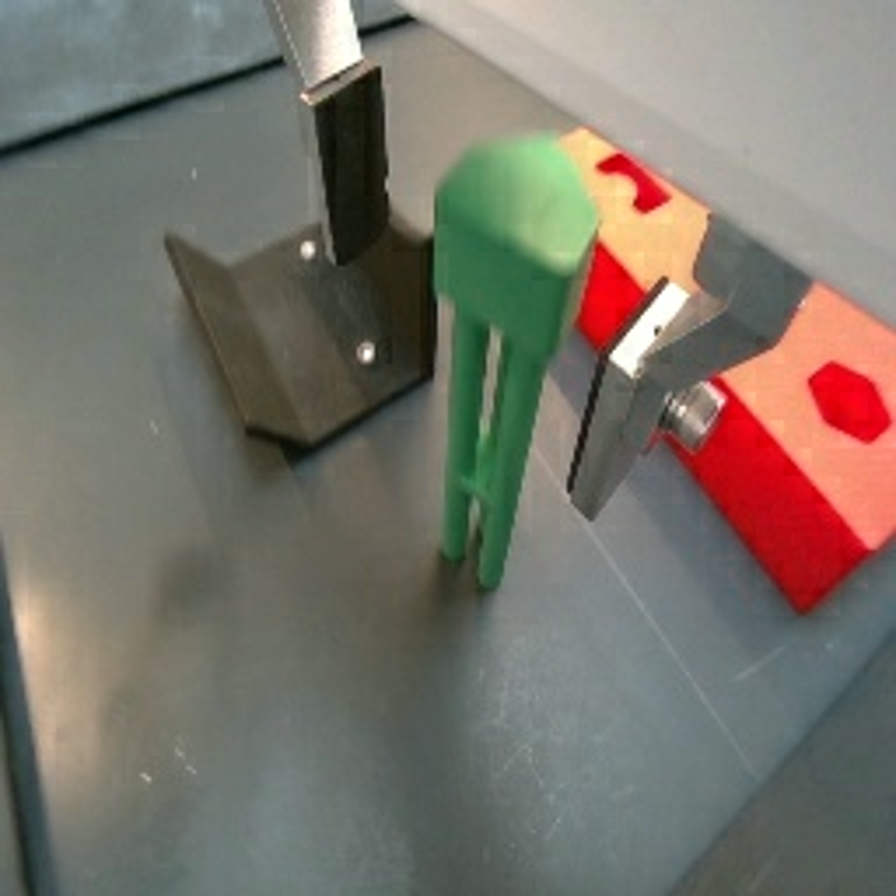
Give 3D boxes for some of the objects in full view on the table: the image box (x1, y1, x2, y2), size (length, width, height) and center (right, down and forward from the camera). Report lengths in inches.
green plastic peg: [434, 136, 598, 588]; [1.5, 1.1, 5.9]; [0.7, -0.2, 7.8] in
black metal bracket: [164, 214, 438, 452]; [4.5, 3.9, 2.3]; [-3.2, -2.4, 11.4] in

